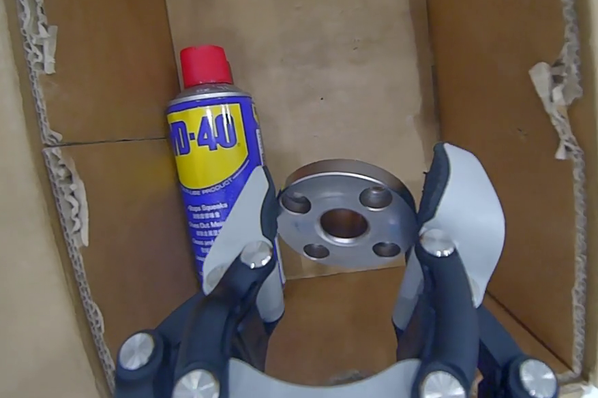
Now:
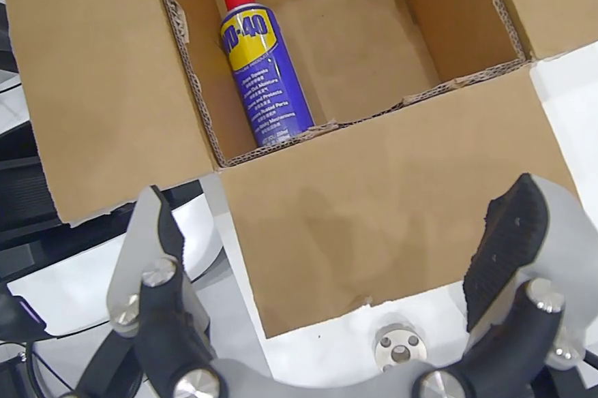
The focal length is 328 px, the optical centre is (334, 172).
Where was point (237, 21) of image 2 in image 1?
[192, 120]
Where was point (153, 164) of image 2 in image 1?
out of view
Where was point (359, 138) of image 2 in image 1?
out of view
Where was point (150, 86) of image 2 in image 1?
[16, 321]
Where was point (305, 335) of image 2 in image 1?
out of view
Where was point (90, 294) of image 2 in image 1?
out of view
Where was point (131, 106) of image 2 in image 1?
out of view
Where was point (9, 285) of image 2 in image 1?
out of view
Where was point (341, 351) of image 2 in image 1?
out of view
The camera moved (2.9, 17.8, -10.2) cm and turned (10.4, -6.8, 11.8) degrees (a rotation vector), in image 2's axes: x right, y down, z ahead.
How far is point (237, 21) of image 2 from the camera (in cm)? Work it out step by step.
Same point in image 1: (192, 120)
Lens distortion: small
Corrected for the turn = (192, 120) rotated by (-10.4, 6.8, -11.8) degrees = (235, 205)
Parallax in y = 205 - 21 = 184 px
Pixels from centre = 205 - 172 = 33 px
Depth = (focal length * move down - pixels from centre * move ahead) / parallax = (328 * 17.8 - 33 * (-10.2)) / 184 = (5838.4 - (-336.6)) / 184 = 6175 / 184 = 33.6 cm
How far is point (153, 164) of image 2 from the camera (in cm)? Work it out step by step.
Same point in image 1: out of view, so can't triangulate
Depth: about 23.0 cm
